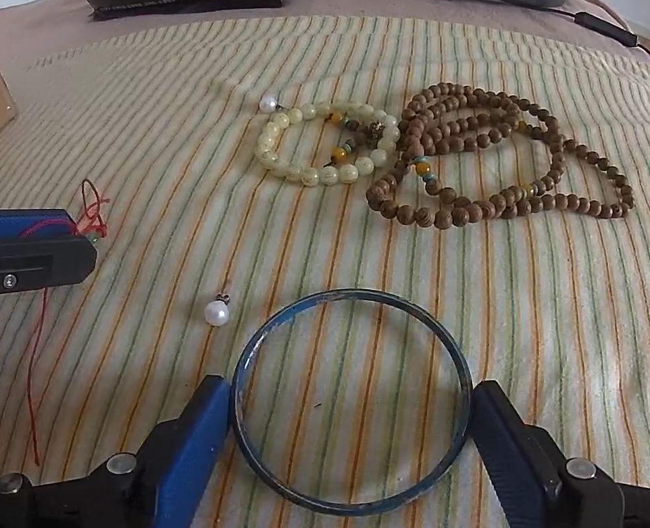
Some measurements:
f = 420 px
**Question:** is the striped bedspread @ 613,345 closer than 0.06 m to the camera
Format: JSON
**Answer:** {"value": false}

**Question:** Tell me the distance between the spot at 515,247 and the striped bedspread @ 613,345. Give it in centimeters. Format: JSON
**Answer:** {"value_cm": 5.3}

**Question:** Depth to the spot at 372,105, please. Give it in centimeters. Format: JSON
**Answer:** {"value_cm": 19.6}

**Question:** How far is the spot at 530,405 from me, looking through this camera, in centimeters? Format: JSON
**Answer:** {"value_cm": 11.3}

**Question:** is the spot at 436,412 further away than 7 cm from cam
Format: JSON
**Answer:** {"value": true}

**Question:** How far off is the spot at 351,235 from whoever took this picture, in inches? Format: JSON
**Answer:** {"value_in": 6.0}

